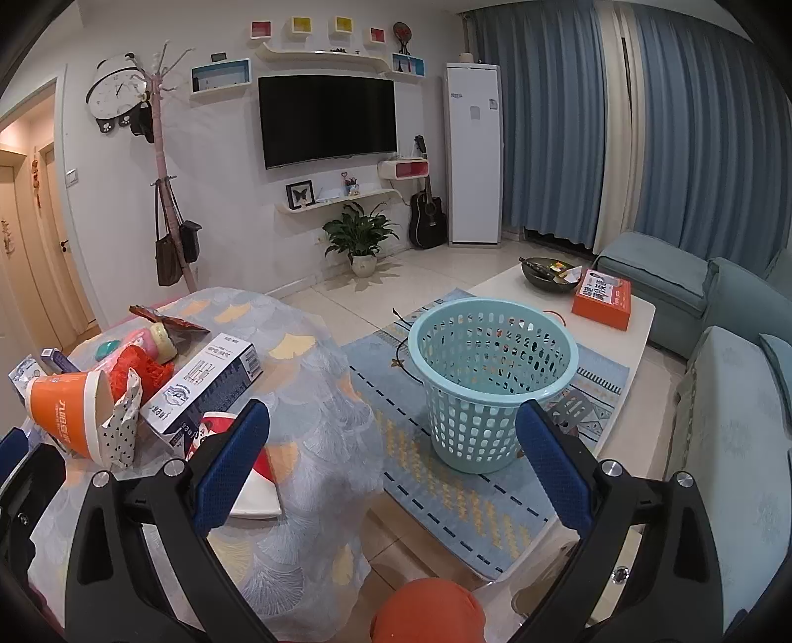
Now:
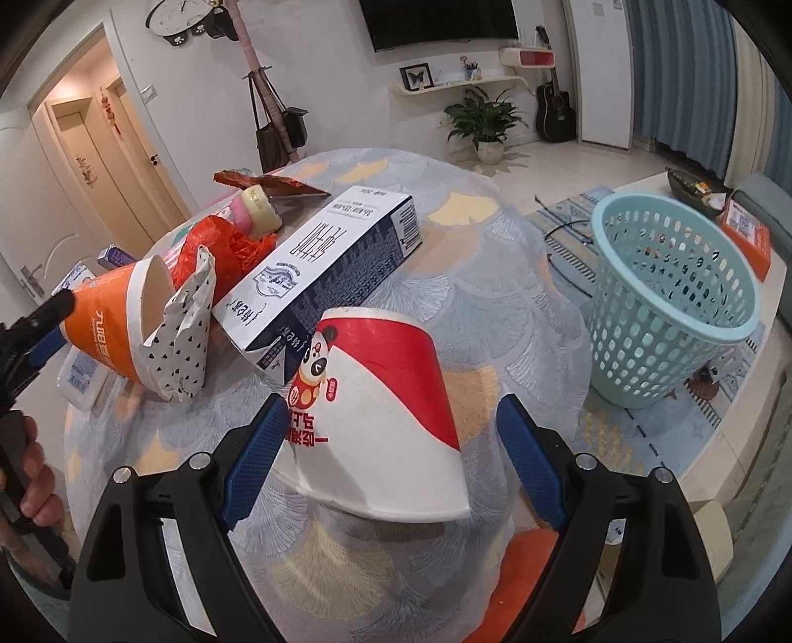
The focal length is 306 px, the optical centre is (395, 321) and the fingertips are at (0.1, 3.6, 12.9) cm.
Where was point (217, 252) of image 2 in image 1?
[140, 374]
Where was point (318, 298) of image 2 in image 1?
[200, 406]
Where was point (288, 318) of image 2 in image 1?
[184, 417]
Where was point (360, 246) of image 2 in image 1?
[222, 376]
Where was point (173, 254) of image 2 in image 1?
[105, 367]
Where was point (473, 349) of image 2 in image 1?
[286, 434]
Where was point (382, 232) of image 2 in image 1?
[235, 367]
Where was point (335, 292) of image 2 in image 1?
[210, 403]
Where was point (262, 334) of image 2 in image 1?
[170, 426]
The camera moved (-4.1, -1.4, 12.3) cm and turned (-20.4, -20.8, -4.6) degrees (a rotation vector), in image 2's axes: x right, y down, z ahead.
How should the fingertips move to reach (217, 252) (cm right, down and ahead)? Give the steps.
Same point in image 1: (140, 374)
Lens distortion: too large to triangulate
Estimated depth ≈ 18.1 cm
Right of the camera ≈ -12.3 cm
Down from the camera ≈ -4.7 cm
Offset = (right, down, depth) − fingertips = (-12.3, -4.7, 18.1) − (0.1, 3.6, 12.9) = (-12.4, -8.3, 5.2) cm
Would closing now pinch that exact spot? no
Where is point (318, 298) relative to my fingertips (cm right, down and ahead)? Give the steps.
Same point in image 1: (200, 406)
Lens distortion: too large to triangulate
Estimated depth ≈ 15.6 cm
Right of the camera = (x − centre x) × depth / focal length = (318 − 395) × 15.6 / 306 = -3.9 cm
Down from the camera = (y − centre y) × depth / focal length = (298 − 321) × 15.6 / 306 = -1.2 cm
Offset = (right, down, depth) − fingertips = (-3.9, -1.2, 15.6) − (0.1, 3.6, 12.9) = (-4.0, -4.8, 2.7) cm
Would closing now pinch that exact spot? no
